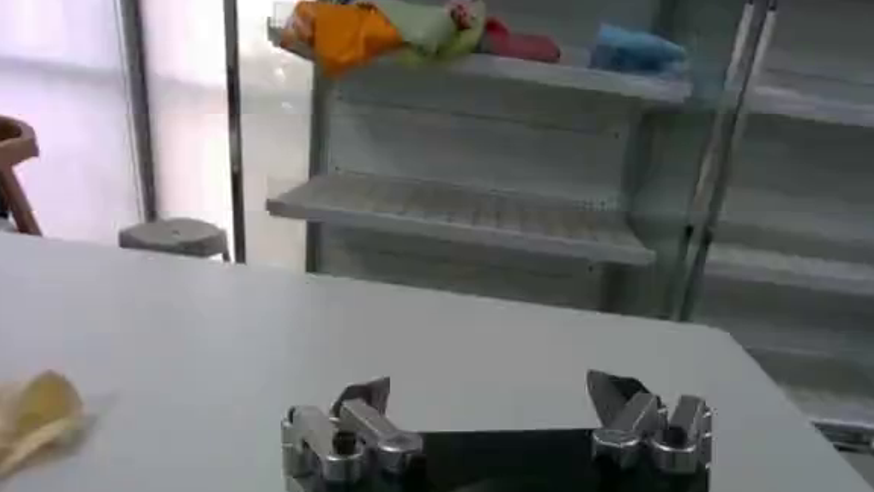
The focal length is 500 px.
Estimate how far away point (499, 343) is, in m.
0.511
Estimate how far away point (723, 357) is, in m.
0.547
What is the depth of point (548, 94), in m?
1.363
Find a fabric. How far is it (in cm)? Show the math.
Pixel: (348, 34)
Edge pixels: (284, 36), (402, 42)
Size in the image = √((402 − 284)² + (42 − 36)²) = 118 px
Physical size ≈ 23.7 cm
Distance from the camera = focal length × physical size / size in the image = 500 × 23.7 / 118 = 100.4 cm
